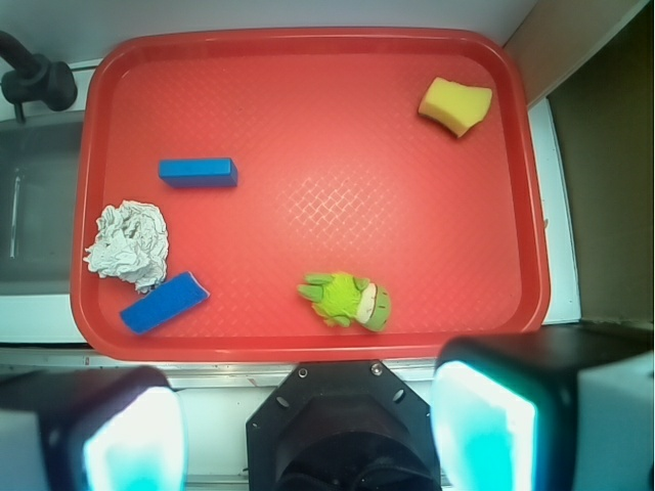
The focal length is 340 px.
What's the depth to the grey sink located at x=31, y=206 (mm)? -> The camera is 305 millimetres from the grey sink located at x=31, y=206.
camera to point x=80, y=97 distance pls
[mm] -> It's 314 millimetres away.
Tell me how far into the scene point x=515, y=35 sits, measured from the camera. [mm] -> Depth: 299 millimetres.
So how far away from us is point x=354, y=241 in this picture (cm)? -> Its depth is about 29.4 centimetres.
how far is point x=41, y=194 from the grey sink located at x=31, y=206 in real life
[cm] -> The distance is about 1.5 centimetres.
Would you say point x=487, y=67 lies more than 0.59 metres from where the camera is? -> no
